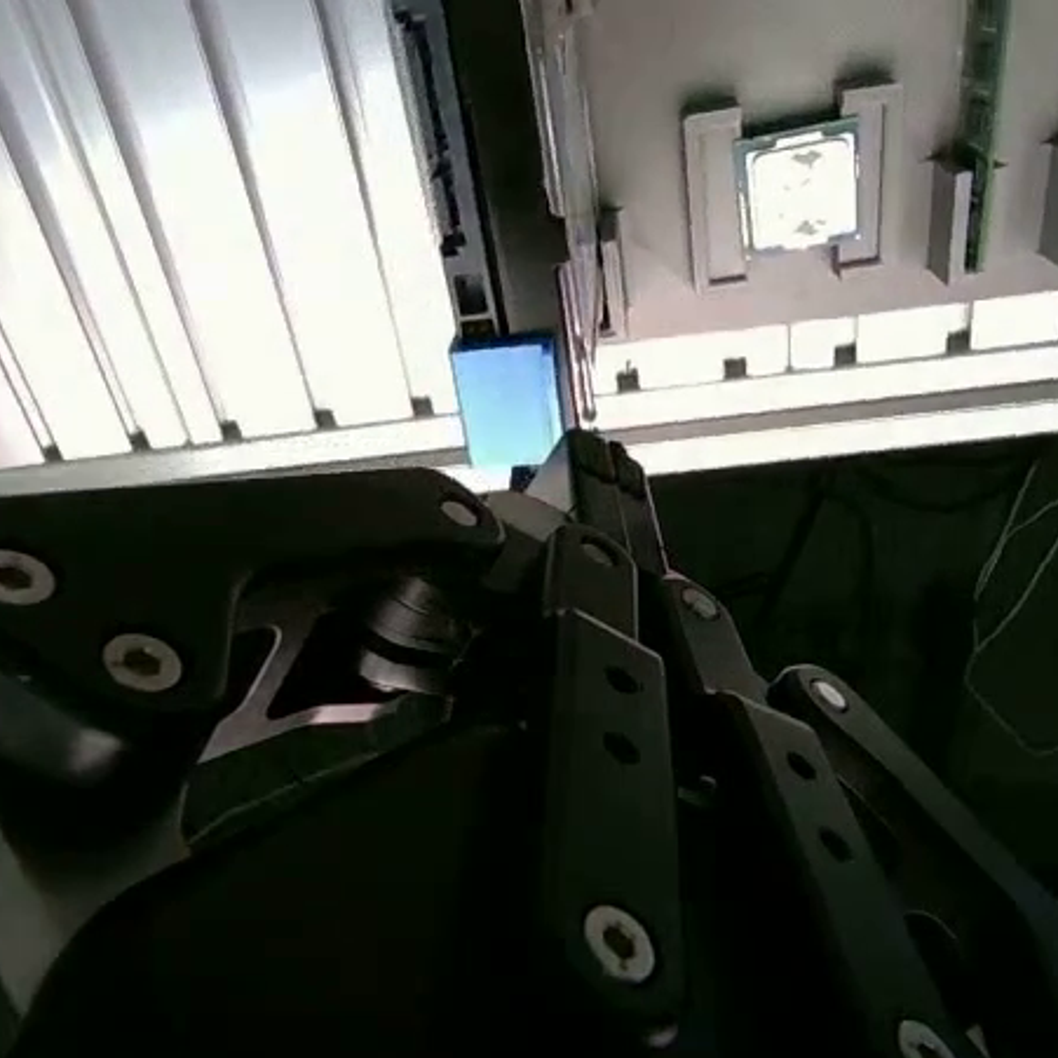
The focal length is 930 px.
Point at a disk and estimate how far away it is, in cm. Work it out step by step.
Pixel: (507, 395)
Opposite edges: (457, 406), (560, 397)
Size in the image = √((560 - 457)² + (406 - 397)²) = 103 px
Physical size ≈ 2.1 cm
Depth = focal length · physical size / size in the image = 930 · 2.1 / 103 = 19.0 cm
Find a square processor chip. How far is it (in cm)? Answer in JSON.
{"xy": [801, 186], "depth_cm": 28.8}
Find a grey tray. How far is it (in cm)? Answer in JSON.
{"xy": [883, 303], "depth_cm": 31.8}
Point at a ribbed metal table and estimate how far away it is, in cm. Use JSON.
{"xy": [132, 212], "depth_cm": 32.5}
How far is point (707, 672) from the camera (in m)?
0.112
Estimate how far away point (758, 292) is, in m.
0.317
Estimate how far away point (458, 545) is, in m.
0.109
